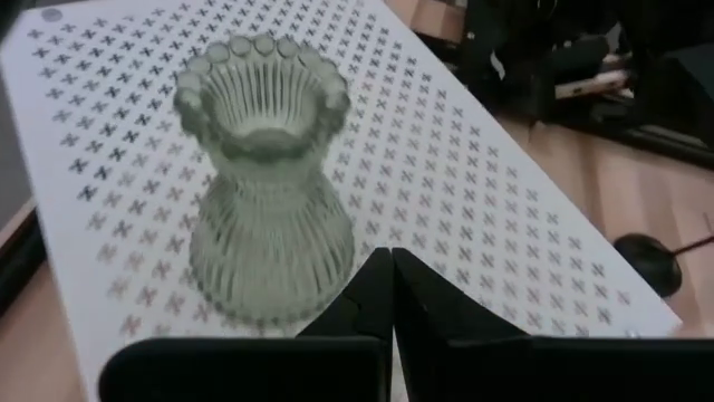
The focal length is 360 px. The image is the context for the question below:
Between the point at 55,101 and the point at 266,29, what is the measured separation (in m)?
0.123

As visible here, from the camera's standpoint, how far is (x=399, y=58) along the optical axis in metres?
0.237

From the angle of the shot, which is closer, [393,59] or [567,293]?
[567,293]

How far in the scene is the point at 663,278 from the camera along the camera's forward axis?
0.375 m

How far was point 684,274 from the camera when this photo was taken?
395 millimetres

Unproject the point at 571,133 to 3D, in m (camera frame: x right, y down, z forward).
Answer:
(0.289, -0.097, 0.489)

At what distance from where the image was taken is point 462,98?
226 mm

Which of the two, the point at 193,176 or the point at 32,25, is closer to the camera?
the point at 193,176

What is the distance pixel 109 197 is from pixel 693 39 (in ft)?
1.114

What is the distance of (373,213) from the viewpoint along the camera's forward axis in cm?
17.8

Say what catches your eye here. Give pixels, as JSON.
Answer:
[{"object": "greenish glass holder", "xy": [266, 191]}]

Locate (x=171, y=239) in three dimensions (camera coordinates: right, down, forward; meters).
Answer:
(-0.083, 0.015, 0.158)

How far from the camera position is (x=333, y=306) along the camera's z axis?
0.227 feet

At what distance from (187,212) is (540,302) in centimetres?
16.8

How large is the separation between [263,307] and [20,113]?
15.6 centimetres

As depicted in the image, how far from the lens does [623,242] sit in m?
0.396

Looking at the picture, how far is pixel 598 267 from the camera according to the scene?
179 millimetres

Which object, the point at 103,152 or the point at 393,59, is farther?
the point at 393,59
